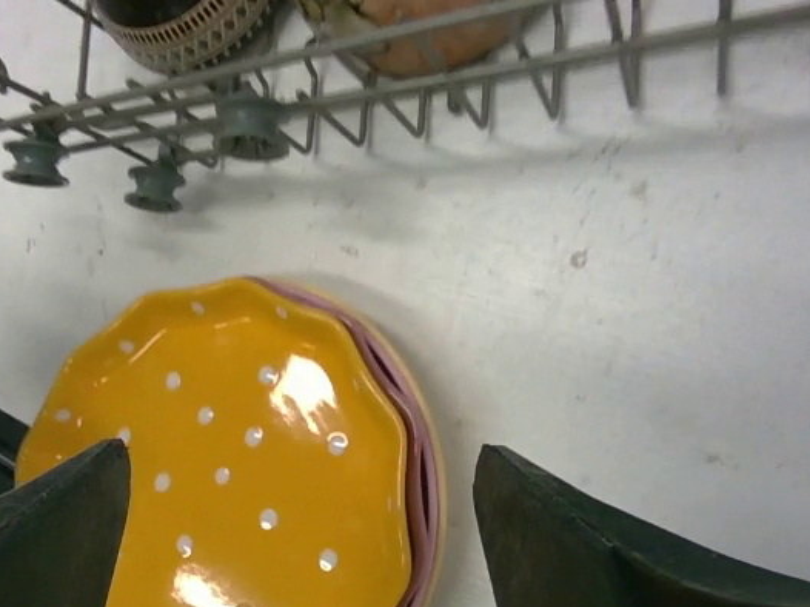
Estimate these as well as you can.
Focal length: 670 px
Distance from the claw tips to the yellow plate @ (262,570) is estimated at 137 millimeters.
